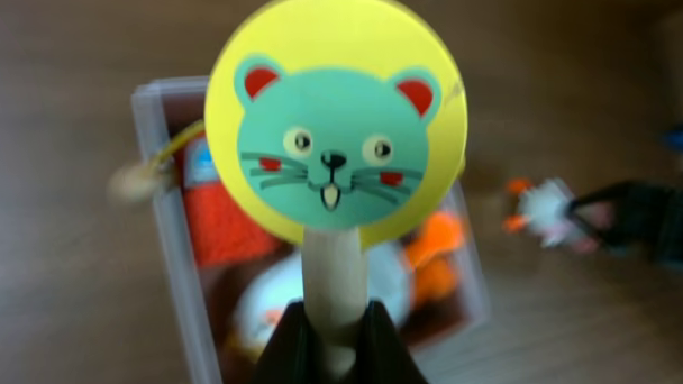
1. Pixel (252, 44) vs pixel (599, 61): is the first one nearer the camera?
yes
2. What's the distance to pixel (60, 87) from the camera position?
24.9 cm
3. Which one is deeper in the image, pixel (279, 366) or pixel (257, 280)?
pixel (257, 280)
